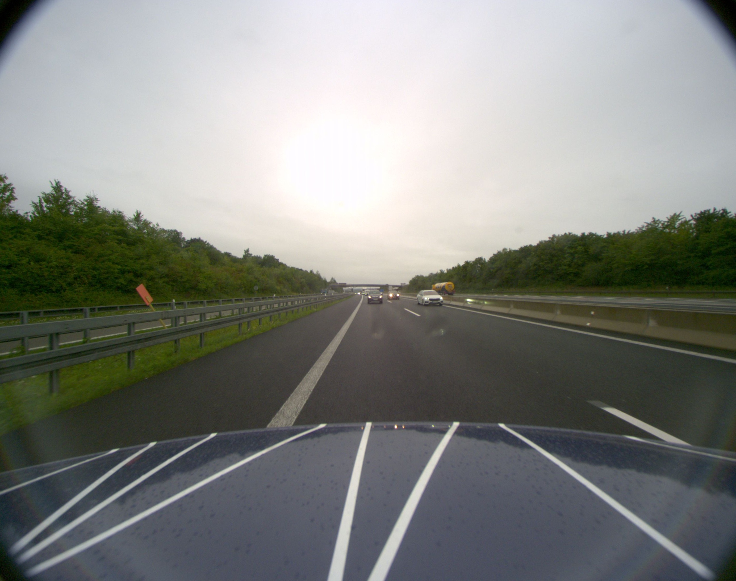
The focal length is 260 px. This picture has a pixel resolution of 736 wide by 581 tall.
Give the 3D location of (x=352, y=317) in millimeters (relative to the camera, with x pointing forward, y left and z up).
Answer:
(16202, 1070, -1494)

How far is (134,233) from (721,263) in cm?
6866

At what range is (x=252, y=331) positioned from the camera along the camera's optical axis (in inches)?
459

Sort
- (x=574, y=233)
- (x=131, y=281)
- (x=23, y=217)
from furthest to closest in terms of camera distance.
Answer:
(x=574, y=233)
(x=131, y=281)
(x=23, y=217)

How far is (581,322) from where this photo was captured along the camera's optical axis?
377 inches

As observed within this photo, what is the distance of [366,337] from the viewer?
9253mm

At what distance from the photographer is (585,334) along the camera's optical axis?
345 inches

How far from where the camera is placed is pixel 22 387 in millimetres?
3527

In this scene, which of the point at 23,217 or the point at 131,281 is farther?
the point at 131,281

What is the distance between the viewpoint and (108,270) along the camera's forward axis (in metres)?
21.6

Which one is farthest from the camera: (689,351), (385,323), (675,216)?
(675,216)

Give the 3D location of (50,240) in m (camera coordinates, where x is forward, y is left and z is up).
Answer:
(20.11, 24.83, 4.08)

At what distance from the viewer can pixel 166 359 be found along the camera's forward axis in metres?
6.82

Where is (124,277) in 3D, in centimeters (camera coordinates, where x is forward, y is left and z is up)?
(2332, 2208, 147)

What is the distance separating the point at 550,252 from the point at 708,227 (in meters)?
22.3

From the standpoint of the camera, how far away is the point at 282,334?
10409 millimetres

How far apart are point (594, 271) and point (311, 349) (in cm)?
5682

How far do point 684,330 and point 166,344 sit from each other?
41.5 feet

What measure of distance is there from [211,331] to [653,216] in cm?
5900

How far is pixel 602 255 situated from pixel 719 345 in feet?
189

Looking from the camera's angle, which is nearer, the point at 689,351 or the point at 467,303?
the point at 689,351

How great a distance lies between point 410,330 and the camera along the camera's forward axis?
10576 mm

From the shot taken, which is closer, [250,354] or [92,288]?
[250,354]
